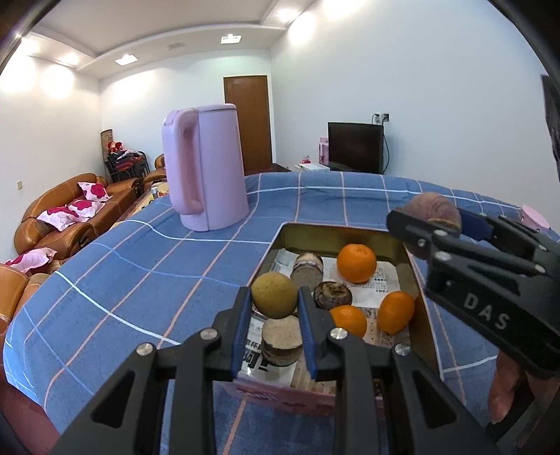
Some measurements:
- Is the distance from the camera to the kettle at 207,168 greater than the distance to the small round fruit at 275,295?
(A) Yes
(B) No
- (A)
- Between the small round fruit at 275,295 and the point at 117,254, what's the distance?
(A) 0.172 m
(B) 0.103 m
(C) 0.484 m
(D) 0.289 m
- (D)
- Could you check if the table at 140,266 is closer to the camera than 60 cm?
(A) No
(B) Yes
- (B)
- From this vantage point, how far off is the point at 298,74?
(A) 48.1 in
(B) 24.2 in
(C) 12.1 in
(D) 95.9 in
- (D)
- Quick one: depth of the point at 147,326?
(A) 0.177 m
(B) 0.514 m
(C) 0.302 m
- (A)
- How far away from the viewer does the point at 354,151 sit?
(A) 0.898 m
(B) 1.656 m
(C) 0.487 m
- (B)
